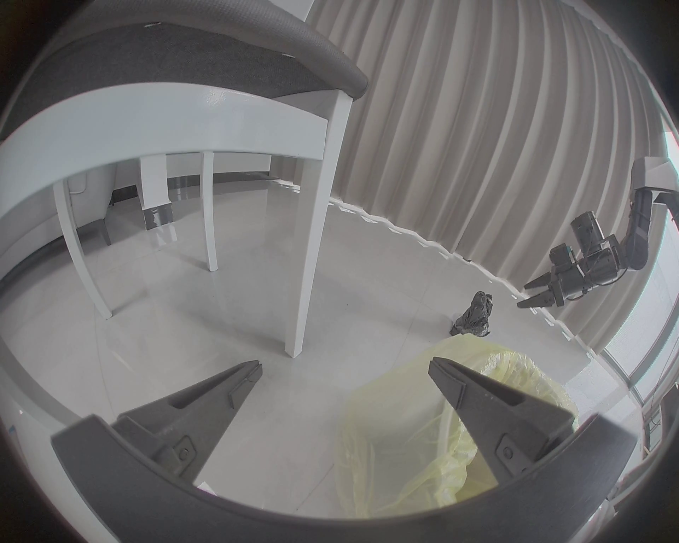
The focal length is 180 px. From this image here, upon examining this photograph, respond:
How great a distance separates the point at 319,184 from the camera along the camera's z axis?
18.1cm

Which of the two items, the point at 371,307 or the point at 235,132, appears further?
the point at 371,307

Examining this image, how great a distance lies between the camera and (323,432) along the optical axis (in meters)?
0.253

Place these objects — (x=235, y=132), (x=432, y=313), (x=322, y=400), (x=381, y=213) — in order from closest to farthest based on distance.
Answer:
(x=235, y=132) → (x=322, y=400) → (x=432, y=313) → (x=381, y=213)

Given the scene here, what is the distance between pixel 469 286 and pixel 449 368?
3.284 ft

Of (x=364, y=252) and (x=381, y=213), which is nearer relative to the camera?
(x=364, y=252)

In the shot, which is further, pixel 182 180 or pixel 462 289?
pixel 182 180

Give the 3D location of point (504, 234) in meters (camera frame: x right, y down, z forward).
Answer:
(1.086, -0.248, 0.939)

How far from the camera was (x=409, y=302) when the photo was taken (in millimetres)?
613

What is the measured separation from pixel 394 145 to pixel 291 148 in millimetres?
1273

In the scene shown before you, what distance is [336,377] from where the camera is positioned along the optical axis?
348 mm

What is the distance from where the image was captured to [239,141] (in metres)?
0.095

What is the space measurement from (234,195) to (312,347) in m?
1.241

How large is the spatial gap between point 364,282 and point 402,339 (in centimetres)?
24.5

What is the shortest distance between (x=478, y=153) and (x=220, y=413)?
4.692 feet

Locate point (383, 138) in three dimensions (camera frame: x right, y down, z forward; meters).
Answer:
(0.318, -0.971, 1.125)

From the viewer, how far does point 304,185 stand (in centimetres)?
18.9

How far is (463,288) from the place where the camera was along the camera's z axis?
80.6 centimetres

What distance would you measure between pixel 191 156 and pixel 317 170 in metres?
1.658

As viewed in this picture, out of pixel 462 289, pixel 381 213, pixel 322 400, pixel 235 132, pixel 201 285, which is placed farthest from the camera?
pixel 381 213

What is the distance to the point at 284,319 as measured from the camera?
1.426 feet

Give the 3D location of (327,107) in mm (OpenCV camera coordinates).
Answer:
(-11, -153, 134)

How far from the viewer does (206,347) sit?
0.317 metres
